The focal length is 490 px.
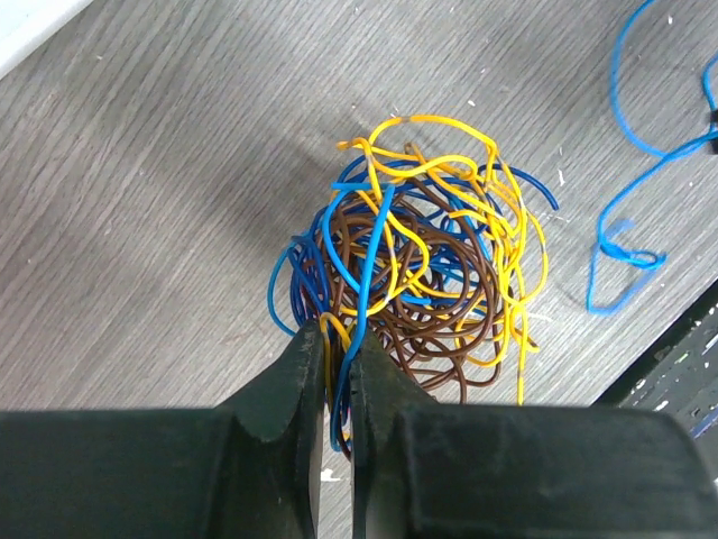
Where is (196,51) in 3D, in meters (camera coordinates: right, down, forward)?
(-0.061, -0.082, 0.179)

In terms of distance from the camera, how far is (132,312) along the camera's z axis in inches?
8.08

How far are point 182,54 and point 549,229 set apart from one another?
178mm

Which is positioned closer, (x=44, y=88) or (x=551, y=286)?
(x=44, y=88)

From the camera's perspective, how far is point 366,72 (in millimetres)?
194

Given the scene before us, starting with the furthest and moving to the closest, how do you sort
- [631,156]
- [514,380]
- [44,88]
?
[514,380], [631,156], [44,88]

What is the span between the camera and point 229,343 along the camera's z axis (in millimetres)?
219

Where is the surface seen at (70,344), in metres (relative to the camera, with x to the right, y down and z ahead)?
(-0.125, 0.032, 0.203)

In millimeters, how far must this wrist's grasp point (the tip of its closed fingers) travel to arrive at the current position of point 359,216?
36

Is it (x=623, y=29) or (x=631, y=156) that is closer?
(x=623, y=29)

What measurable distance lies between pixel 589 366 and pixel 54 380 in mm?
268

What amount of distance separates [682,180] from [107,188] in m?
0.264

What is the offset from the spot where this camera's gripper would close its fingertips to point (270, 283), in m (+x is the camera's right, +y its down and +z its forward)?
(-0.031, -0.013, 0.063)

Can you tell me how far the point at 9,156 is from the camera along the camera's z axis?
0.577 ft

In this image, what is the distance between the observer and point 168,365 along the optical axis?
0.710ft

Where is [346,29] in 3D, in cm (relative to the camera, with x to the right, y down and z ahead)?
(-0.5, -9.3, 18.7)

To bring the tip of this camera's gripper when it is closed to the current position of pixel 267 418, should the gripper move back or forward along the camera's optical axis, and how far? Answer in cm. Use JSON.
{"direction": "back", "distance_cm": 7.3}

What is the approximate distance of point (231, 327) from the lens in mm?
217

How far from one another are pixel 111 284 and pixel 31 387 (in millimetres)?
61

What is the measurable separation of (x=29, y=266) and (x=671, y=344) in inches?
12.84

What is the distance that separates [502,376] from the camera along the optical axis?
0.257m

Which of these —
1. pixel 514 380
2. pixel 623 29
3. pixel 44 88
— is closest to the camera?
pixel 44 88

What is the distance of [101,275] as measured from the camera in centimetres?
19.7

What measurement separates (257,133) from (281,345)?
0.096 m

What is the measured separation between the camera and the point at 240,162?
195 millimetres

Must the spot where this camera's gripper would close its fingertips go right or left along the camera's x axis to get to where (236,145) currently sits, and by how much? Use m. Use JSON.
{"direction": "left", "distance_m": 0.041}
